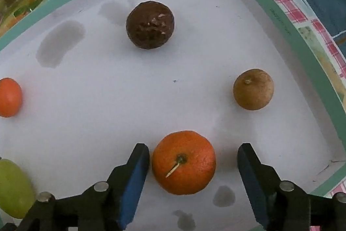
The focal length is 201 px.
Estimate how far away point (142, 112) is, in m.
0.135
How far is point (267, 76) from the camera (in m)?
0.119
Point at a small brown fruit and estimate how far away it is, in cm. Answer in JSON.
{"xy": [253, 89], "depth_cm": 11.5}
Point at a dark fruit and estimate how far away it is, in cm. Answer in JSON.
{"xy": [150, 25], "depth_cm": 12.5}
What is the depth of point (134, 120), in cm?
13.3
